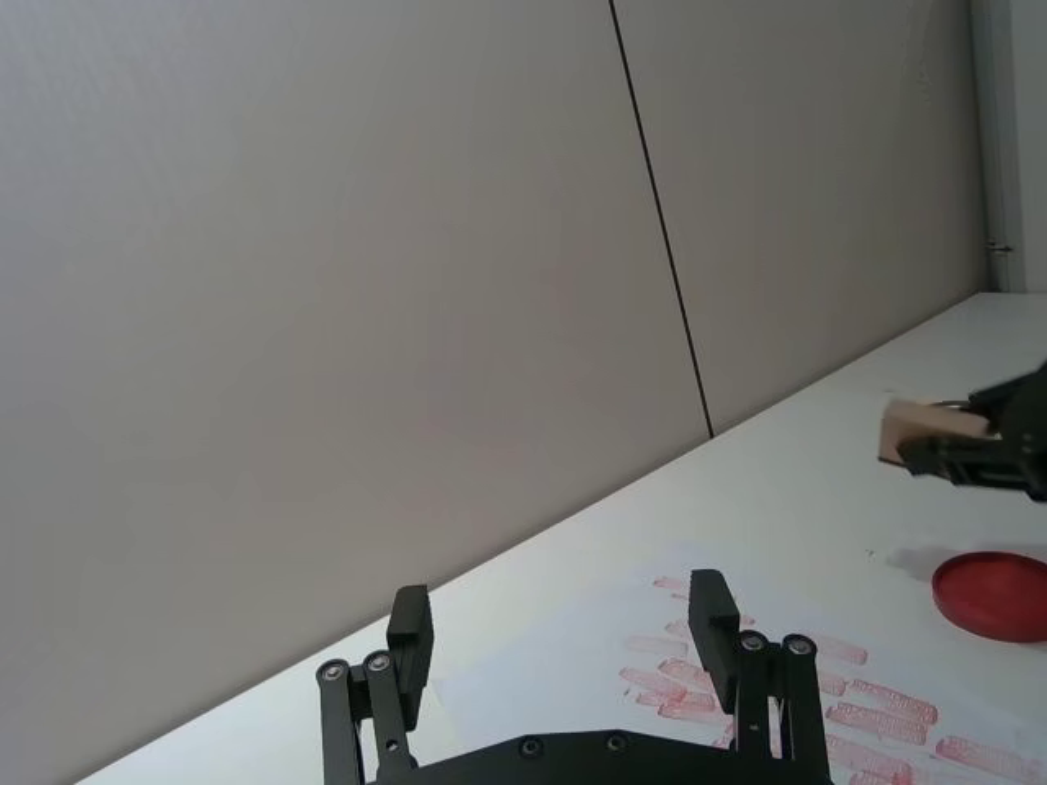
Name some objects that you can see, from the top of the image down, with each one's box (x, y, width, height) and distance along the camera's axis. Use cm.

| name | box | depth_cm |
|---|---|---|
| white paper sheet | [437, 550, 610, 235] | 37.7 |
| red round dish | [932, 551, 115, 92] | 33.0 |

